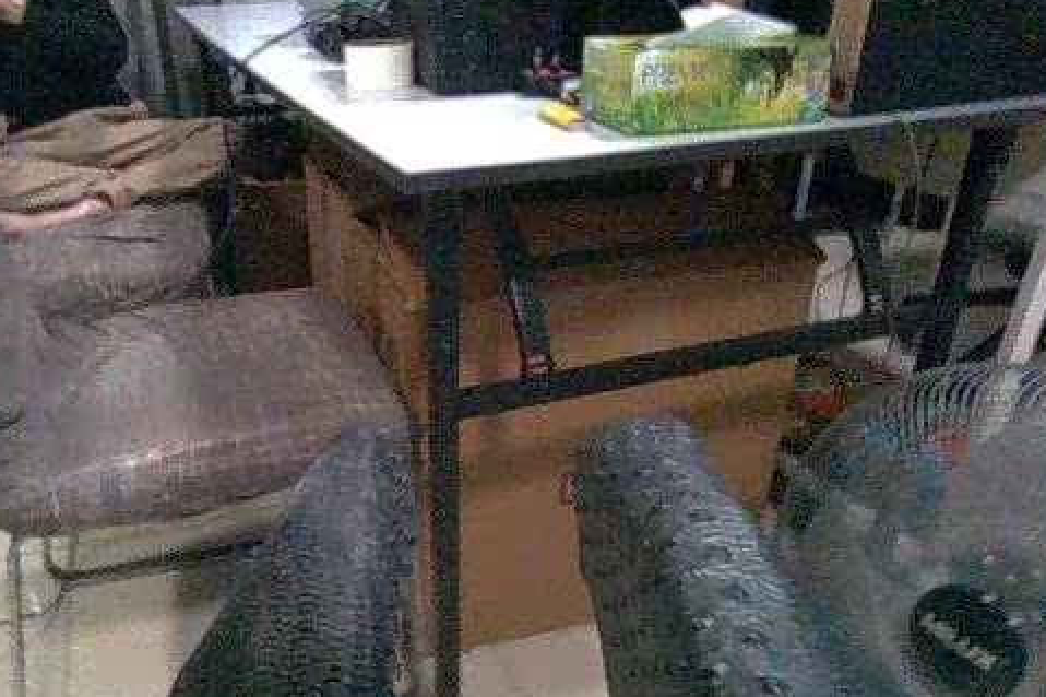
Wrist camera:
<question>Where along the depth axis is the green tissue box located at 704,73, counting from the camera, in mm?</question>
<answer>720 mm.</answer>
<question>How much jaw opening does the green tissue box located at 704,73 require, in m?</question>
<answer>0.084 m.</answer>
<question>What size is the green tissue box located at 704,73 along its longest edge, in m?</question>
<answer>0.205 m.</answer>
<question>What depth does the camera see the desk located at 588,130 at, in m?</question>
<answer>0.758 m.</answer>
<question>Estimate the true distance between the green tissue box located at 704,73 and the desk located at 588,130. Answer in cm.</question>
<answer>10.2 cm.</answer>
